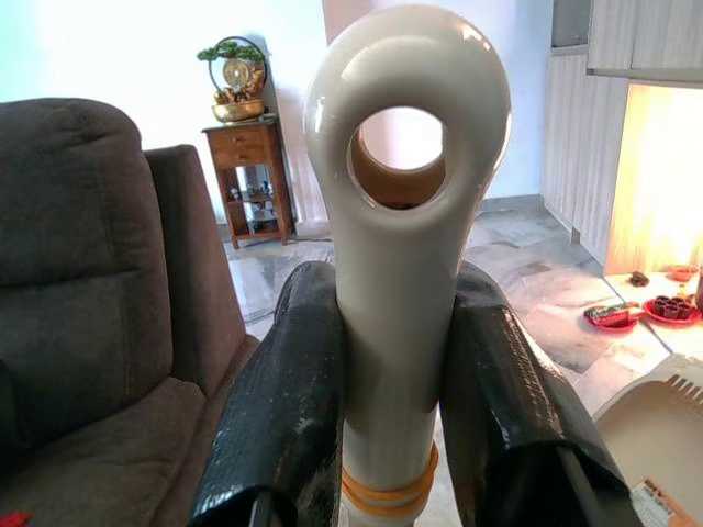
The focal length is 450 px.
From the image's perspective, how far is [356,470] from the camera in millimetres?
96

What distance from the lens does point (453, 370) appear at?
7.4 cm

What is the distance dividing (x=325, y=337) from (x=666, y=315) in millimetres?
1782

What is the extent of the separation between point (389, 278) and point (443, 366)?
0.078 feet

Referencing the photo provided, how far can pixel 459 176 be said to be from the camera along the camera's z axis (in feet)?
0.201

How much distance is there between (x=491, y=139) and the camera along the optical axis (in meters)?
0.061

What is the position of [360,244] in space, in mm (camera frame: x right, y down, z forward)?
(1, -3, 66)

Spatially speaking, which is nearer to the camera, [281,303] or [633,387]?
[281,303]

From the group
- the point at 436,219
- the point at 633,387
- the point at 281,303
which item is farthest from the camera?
the point at 633,387

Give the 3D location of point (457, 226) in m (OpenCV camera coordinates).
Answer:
(0.015, -0.005, 0.064)

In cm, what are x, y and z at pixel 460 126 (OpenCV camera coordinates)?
(1.4, -1.8, 6.0)

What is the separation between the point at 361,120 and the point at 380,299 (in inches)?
1.04

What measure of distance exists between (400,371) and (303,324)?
0.019m

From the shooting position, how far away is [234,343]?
2.856 feet

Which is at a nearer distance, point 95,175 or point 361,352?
point 361,352

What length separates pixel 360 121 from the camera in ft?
0.205

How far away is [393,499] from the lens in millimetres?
98

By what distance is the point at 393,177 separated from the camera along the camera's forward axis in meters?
0.078

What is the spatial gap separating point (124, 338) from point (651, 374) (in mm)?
658

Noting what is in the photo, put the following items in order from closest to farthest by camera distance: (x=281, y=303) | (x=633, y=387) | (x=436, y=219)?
(x=436, y=219), (x=281, y=303), (x=633, y=387)

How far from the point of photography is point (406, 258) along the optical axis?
0.065m
